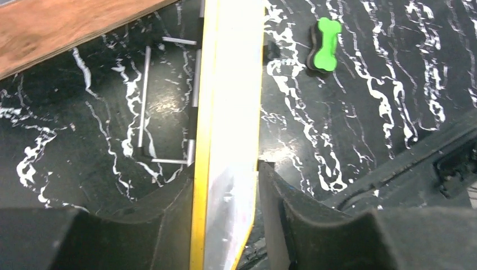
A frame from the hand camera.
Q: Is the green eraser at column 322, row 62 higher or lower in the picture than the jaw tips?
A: higher
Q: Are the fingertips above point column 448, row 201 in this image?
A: yes
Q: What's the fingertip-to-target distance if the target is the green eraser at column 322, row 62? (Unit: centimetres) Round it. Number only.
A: 25
